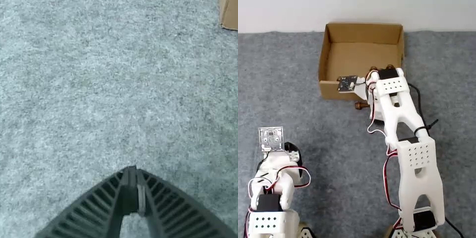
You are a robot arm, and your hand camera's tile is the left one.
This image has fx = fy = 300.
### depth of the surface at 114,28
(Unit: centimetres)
~24.0 centimetres

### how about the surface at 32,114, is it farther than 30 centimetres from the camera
No

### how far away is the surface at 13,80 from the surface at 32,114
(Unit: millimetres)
~33 millimetres

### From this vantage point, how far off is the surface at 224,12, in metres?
~0.218 metres

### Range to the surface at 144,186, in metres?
~0.115 metres

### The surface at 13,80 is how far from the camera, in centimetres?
~22.1 centimetres

